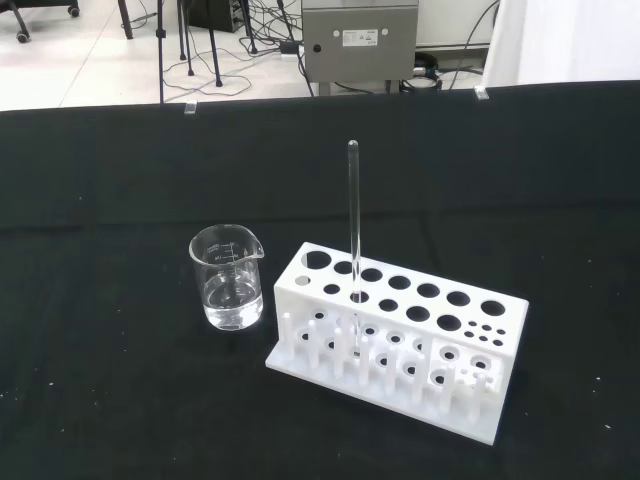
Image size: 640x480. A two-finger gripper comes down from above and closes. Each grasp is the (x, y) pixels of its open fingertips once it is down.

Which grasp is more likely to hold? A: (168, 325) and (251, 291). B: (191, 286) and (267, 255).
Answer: B

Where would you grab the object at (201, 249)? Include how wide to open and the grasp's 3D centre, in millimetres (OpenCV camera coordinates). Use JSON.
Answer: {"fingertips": [[185, 272], [271, 257]], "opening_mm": 90, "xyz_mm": [-98, 25, 634]}

